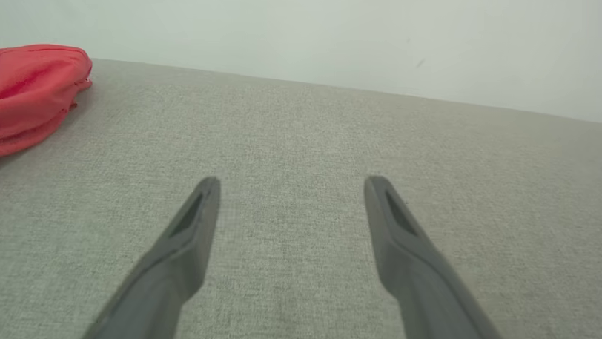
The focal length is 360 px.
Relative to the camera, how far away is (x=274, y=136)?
0.306 m

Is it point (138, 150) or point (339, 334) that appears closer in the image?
point (339, 334)

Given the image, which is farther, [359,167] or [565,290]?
[359,167]

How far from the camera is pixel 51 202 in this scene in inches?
8.44

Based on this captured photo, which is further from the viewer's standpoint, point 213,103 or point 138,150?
point 213,103

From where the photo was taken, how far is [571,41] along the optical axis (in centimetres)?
60.5

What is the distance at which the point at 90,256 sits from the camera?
0.623 feet

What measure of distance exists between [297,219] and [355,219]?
0.039m

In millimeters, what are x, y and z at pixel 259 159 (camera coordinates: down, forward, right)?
(-8, 276, -32)

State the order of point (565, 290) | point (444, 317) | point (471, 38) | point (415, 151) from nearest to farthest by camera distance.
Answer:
1. point (444, 317)
2. point (565, 290)
3. point (415, 151)
4. point (471, 38)

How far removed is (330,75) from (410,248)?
1.863 feet

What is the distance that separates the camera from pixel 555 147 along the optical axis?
1.267ft

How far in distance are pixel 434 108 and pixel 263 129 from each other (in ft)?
0.728

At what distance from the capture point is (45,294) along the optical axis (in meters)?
0.170

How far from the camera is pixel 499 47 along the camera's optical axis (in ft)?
1.989

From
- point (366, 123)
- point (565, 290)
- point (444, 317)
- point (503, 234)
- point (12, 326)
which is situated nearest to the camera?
point (444, 317)

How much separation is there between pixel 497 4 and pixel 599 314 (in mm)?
512

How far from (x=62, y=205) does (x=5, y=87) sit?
0.106 m

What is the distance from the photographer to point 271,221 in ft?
0.744

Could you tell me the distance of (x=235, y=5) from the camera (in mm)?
553

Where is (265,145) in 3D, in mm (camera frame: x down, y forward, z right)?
(-20, 294, -29)

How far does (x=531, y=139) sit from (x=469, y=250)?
228 mm

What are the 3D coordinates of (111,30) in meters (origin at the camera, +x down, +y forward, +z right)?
(-0.222, 0.561, -0.301)
